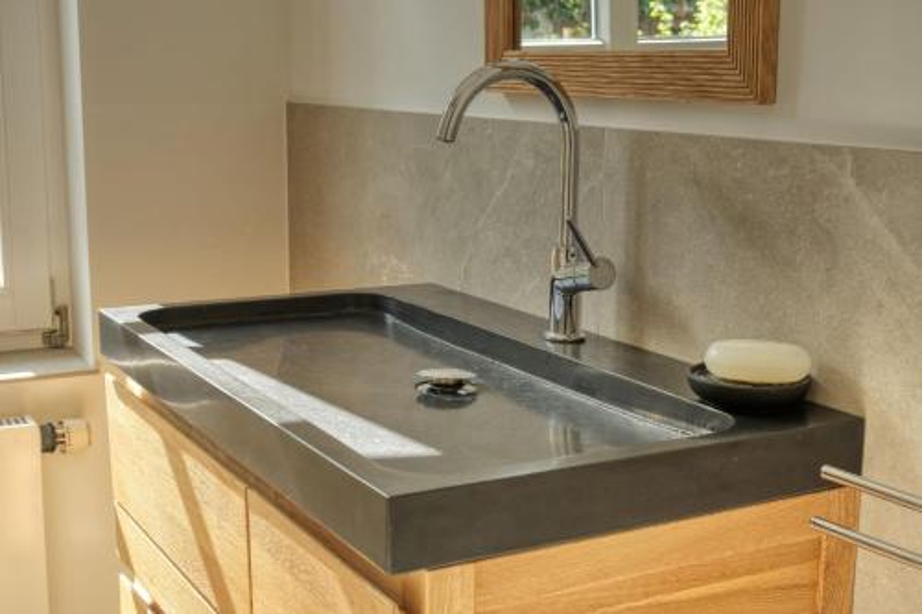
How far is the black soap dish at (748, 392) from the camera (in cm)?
139.8
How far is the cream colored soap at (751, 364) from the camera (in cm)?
139.9
